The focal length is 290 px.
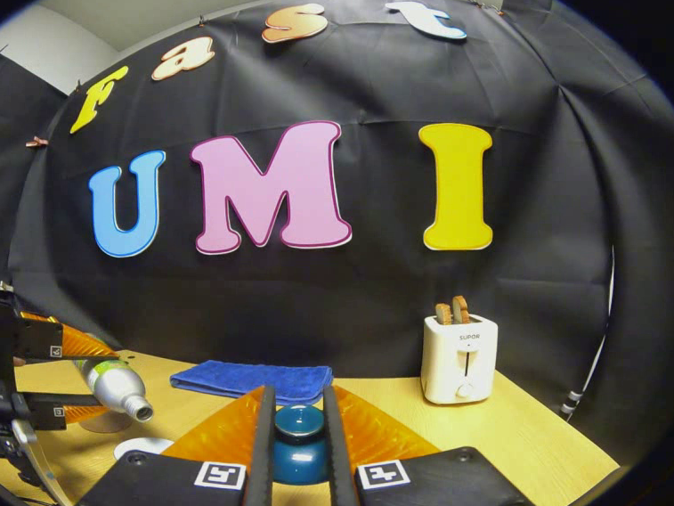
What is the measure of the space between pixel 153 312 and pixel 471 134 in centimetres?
103.5

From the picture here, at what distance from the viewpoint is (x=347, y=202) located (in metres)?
0.639

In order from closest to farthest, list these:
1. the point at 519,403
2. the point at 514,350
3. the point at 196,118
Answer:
the point at 519,403
the point at 514,350
the point at 196,118

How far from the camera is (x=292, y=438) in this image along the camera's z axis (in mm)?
91

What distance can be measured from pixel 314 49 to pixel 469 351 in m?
0.958

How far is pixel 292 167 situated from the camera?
66.0 cm

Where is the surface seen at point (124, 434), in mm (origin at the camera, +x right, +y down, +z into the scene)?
(-350, 351, 289)

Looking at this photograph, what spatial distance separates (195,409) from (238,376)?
0.180 metres

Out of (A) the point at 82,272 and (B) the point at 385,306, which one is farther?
(A) the point at 82,272

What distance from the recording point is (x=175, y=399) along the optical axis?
48.3 centimetres

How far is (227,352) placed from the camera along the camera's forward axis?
28.39 inches

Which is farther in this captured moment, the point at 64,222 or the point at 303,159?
the point at 64,222

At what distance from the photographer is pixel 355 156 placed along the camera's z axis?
0.632 meters

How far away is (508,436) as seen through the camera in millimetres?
277

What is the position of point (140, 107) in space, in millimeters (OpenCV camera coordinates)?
(-750, -685, 804)

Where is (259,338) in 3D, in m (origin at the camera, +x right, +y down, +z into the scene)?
(-0.199, 0.253, 0.704)

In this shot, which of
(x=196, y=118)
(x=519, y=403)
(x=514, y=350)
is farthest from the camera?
(x=196, y=118)

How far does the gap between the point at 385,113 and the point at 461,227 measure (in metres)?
0.346

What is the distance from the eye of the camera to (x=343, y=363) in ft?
2.229

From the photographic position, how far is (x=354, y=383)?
2.078 feet

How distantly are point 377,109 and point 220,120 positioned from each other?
454 mm

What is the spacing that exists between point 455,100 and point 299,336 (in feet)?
2.544

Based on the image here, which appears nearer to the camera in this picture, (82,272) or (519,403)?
(519,403)
